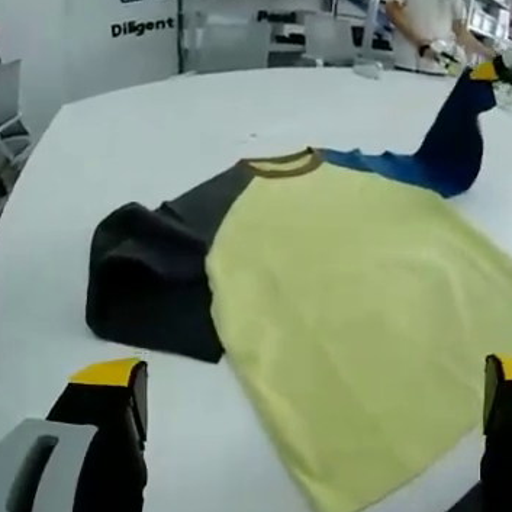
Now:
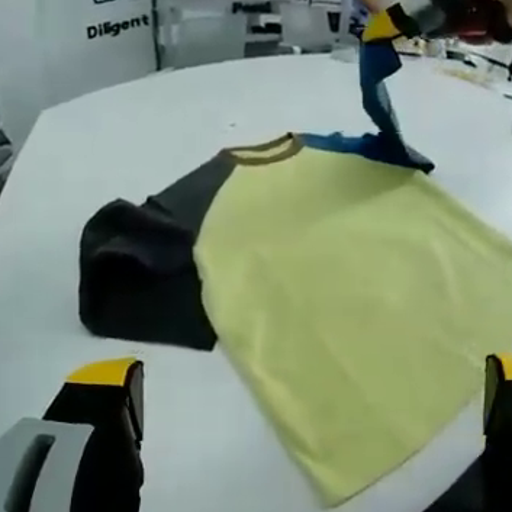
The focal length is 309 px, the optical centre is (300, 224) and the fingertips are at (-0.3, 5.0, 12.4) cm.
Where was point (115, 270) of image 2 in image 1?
[124, 275]
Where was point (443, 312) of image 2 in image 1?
[451, 337]
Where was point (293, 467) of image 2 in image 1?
[292, 485]
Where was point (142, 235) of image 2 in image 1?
[155, 241]
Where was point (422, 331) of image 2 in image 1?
[430, 356]
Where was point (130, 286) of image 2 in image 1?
[138, 292]
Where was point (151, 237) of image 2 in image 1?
[164, 243]
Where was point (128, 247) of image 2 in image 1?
[140, 252]
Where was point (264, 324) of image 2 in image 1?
[273, 340]
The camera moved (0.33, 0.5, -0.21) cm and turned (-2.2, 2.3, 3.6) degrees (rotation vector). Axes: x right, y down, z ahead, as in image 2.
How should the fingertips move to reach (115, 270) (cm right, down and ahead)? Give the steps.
Match in image 1: (124, 275)
Lens distortion: too large to triangulate
Depth by eye ≈ 24.6 cm
Right of the camera ≈ -17.1 cm
Down from the camera ≈ 4.2 cm
From the fingertips = (right, down, depth) - fingertips = (-17.1, 4.2, 24.6) - (-0.3, 5.0, 12.4) = (-16.8, -0.8, 12.2) cm
Between the fingers? no
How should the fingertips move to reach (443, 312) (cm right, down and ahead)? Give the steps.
Match in image 1: (451, 337)
Lens distortion: too large to triangulate
Depth by eye ≈ 26.4 cm
Right of the camera ≈ 13.7 cm
Down from the camera ≈ 8.4 cm
From the fingertips = (right, down, depth) - fingertips = (13.7, 8.4, 26.4) - (-0.3, 5.0, 12.4) = (14.0, 3.4, 14.0) cm
Between the fingers? no
